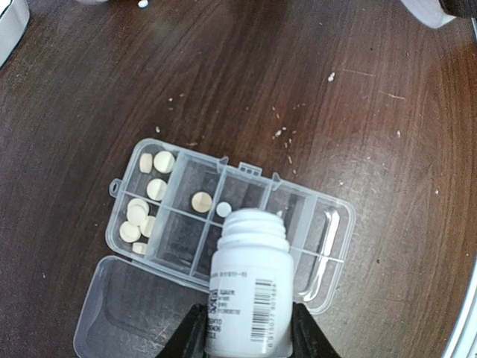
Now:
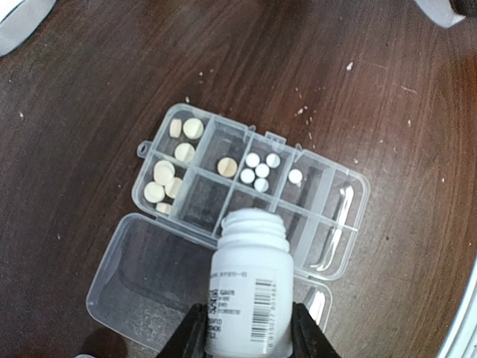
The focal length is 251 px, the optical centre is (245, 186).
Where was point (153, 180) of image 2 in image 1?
[126, 219]
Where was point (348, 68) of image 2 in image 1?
[330, 79]
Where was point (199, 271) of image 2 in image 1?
[182, 308]
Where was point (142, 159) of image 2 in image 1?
[114, 198]
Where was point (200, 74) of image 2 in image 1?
[170, 99]
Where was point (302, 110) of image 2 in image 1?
[281, 132]
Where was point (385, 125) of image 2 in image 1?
[372, 140]
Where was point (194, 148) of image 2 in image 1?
[166, 183]
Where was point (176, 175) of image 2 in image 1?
[149, 213]
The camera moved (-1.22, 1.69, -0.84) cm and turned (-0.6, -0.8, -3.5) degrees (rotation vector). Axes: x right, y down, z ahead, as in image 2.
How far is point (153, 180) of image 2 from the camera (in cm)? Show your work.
Match in image 1: (126, 219)
Lens distortion: too large to triangulate
Depth by eye ≈ 14.6 cm
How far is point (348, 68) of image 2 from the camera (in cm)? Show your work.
Match in image 1: (330, 79)
Lens distortion: too large to triangulate
Depth by eye ≈ 16.8 cm
